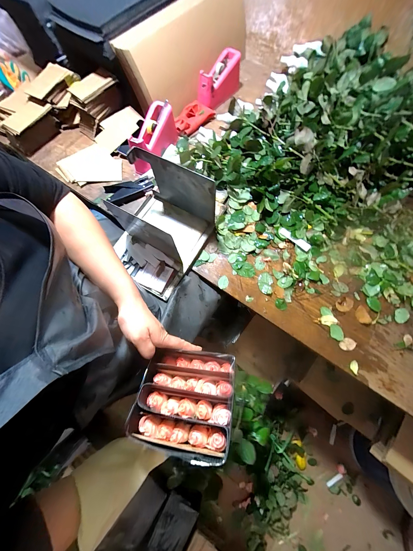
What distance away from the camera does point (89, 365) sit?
308 millimetres

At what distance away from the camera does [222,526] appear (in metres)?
0.92

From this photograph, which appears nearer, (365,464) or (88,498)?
(88,498)

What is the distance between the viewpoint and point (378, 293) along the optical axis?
515 mm

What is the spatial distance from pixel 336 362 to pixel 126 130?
93.7 cm

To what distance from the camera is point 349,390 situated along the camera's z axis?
27.76 inches

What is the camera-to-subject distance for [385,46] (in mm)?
628

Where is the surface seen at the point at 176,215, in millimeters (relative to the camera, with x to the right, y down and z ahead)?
(-88, -176, 594)

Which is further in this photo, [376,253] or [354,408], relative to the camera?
[354,408]

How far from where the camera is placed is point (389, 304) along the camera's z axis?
0.51 meters

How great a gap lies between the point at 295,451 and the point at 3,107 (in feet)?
6.10

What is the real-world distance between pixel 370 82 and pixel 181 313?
84.4cm

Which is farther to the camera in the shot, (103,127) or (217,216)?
(103,127)

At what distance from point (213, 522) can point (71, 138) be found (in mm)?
1725

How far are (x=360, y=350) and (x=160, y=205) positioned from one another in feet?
2.11

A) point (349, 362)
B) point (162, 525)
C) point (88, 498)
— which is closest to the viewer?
point (88, 498)

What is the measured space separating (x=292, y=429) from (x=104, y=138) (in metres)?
1.59

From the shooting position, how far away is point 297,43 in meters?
0.71

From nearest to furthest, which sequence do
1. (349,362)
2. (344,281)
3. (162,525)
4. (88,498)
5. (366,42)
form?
(88,498) → (349,362) → (344,281) → (366,42) → (162,525)

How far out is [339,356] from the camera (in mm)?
476

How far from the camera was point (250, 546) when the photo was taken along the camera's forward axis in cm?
85.3

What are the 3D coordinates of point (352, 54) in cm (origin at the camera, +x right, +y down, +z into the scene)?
(45.6, -68.6, 63.0)

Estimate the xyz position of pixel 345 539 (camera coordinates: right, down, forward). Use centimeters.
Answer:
(63.4, 120.6, 92.5)
